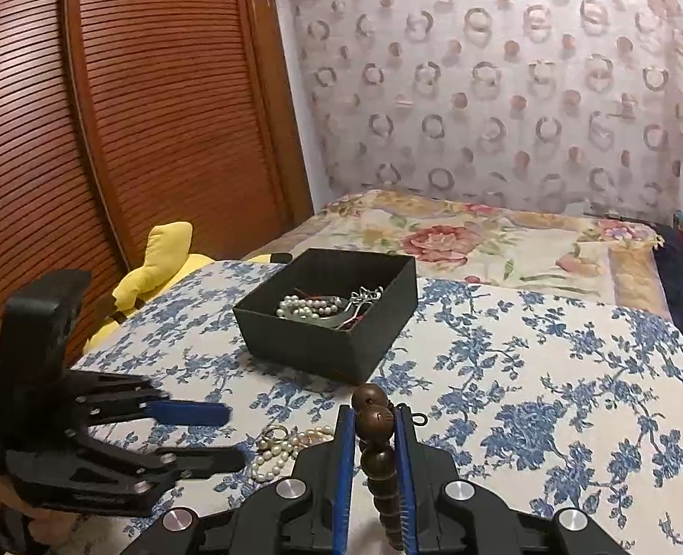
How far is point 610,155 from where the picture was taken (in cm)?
150.0

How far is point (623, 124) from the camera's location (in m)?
1.381

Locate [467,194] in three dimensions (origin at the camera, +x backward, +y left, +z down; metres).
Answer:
(-2.056, -0.731, -0.507)

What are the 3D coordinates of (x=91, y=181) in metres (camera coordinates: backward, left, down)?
(-0.812, 0.680, -0.283)

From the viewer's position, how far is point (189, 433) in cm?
27.3

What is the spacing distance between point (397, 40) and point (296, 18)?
2.334 ft

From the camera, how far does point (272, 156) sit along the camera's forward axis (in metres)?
1.420

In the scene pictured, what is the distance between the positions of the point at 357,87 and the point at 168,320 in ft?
6.648

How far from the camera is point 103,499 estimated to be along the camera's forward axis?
4.82 inches

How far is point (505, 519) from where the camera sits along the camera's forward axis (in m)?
0.059

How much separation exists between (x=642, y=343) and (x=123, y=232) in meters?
1.110

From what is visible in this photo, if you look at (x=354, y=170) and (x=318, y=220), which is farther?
(x=354, y=170)

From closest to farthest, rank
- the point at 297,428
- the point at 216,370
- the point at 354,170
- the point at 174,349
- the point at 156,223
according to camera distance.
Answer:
the point at 297,428, the point at 216,370, the point at 174,349, the point at 156,223, the point at 354,170

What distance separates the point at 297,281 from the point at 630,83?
2.009 meters

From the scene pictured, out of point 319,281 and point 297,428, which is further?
point 319,281

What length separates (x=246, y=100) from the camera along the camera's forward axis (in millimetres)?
1254

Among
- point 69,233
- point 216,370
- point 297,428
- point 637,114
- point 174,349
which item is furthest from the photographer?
point 637,114

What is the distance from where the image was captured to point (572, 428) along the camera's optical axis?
204mm

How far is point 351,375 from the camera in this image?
28.5 centimetres

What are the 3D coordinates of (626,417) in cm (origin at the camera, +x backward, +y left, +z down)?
(-19.6, -20.9, 9.6)

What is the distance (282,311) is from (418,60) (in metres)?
1.975

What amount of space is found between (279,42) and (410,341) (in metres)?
2.320

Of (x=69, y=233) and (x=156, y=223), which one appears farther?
(x=156, y=223)
